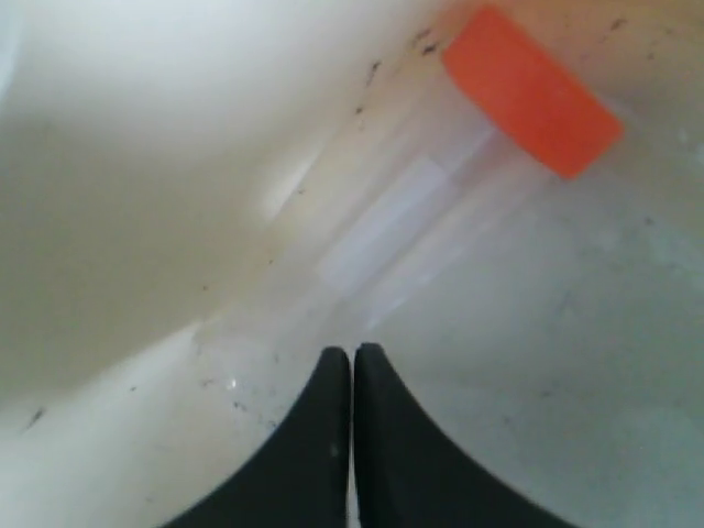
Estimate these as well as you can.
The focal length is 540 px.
**Question:** How far off is the surface at (364,322) from the surface at (286,207)?
**Answer:** about 34 mm

**Question:** How do the surface at (619,294) and the surface at (153,488) compare, which is closer to the camera?
**Answer:** the surface at (619,294)

**Question:** Quick sanity check: the surface at (329,351) more than 200 mm out from the camera?
**Answer:** no

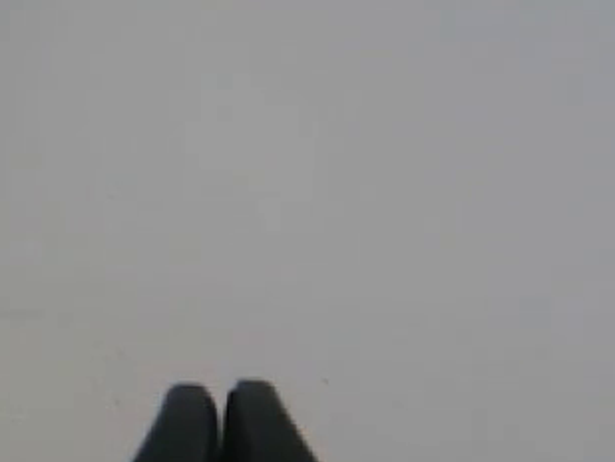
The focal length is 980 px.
**Question:** How far off is the surface at (28,132) from the surface at (190,319)?
**Answer:** about 168 mm

**Question:** Quick sanity check: the surface at (383,283) more than 2000 mm out from the camera?
**Answer:** no

